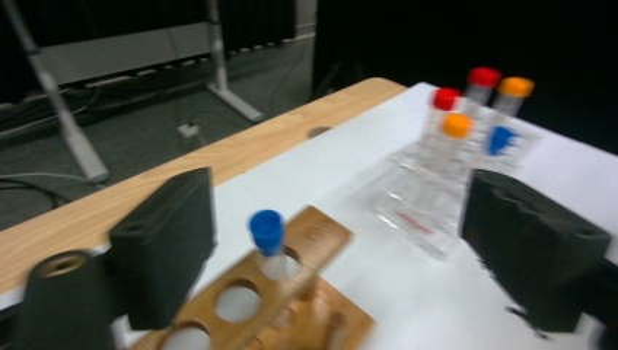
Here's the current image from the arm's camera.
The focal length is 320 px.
> Please tell me how long the blue cap at (x=267, y=220) is. I need it in cm.
2.1 cm
> Jaw opening for the orange cap at (x=458, y=123)? I need it in cm.
1.9 cm
> Could you tell me whether the blue cap at (x=267, y=220) would fit into a gap 3 cm wide? Reply YES or NO.
YES
